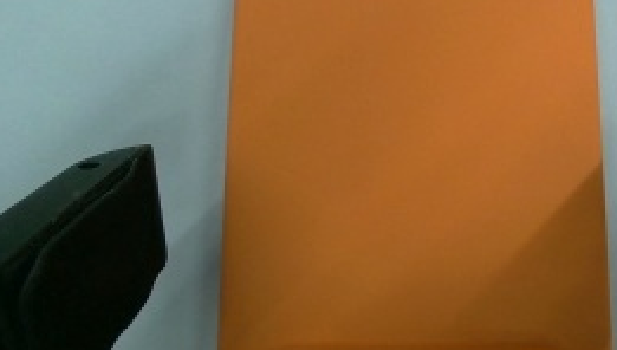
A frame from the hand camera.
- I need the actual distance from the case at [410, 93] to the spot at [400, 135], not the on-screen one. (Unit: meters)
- roughly 0.009m
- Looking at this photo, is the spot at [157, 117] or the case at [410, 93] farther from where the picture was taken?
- The spot at [157, 117] is further.
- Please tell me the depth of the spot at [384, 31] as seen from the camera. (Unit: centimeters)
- The camera is 9.5cm from the spot at [384, 31].
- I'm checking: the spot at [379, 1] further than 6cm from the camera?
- yes
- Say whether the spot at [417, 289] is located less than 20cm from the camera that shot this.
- yes
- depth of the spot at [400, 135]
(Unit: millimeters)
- Roughly 101mm from the viewpoint.
